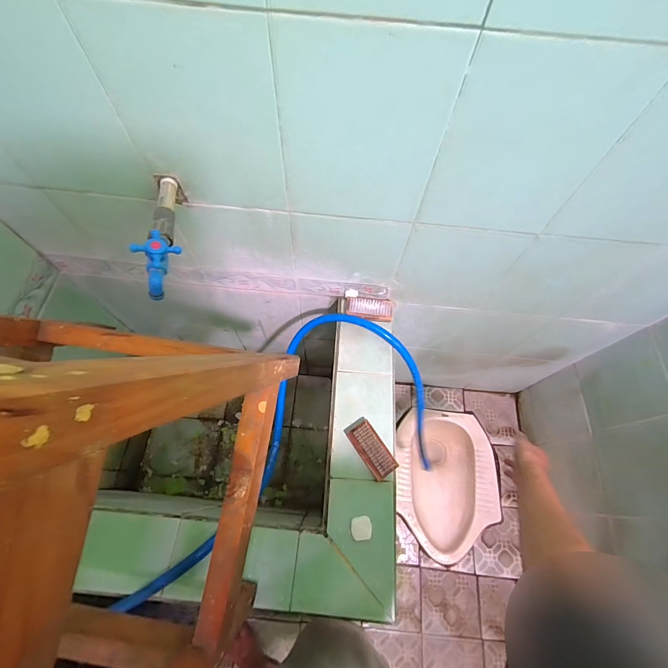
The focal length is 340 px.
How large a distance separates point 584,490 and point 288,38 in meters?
1.232

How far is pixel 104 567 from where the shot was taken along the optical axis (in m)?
0.523

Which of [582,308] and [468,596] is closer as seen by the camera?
[582,308]

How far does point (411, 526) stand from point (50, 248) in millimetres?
1252

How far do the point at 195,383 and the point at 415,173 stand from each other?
40.6 cm

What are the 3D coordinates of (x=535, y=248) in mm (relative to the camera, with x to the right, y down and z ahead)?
(348, -148, 584)

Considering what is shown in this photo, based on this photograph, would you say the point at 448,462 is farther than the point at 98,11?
Yes

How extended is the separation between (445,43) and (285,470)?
1175mm

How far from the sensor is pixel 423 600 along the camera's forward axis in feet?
3.857

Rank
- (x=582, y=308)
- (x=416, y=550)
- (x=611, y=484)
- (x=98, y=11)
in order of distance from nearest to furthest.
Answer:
(x=98, y=11)
(x=582, y=308)
(x=611, y=484)
(x=416, y=550)

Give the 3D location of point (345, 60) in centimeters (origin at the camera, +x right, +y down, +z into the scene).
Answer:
(1.3, -29.6, 36.5)

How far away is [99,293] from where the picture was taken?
0.864 m

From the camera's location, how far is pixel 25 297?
0.682 meters

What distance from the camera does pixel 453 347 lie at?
3.340ft

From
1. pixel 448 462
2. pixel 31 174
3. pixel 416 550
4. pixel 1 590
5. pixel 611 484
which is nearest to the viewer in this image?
pixel 1 590

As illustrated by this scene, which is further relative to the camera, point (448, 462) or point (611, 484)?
point (448, 462)

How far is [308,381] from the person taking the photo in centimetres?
129.3

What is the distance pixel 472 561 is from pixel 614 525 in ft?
1.507

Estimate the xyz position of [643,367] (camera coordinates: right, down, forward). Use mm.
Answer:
(720, 78, 786)

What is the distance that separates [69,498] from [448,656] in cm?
149.0

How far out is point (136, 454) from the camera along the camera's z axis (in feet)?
3.781

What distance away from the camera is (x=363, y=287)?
28.46 inches

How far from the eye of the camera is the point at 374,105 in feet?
1.326
